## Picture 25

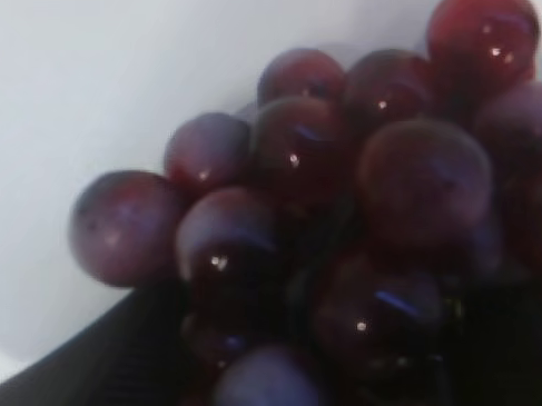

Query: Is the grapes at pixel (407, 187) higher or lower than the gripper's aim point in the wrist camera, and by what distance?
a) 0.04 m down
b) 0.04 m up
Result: b)
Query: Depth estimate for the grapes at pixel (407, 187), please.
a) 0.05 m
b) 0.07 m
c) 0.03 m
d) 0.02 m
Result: b)
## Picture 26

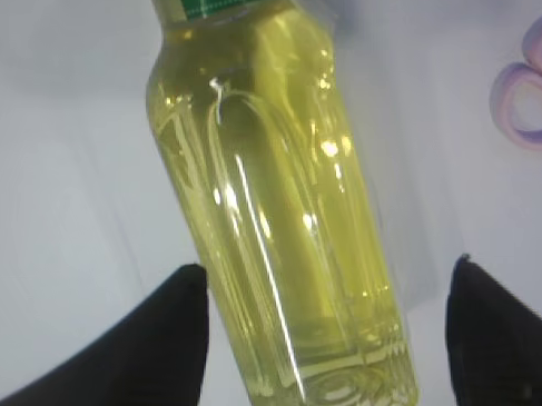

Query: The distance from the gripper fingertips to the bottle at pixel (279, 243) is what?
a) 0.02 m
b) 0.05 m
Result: b)
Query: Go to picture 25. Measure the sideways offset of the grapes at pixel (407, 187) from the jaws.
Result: 0.01 m to the right
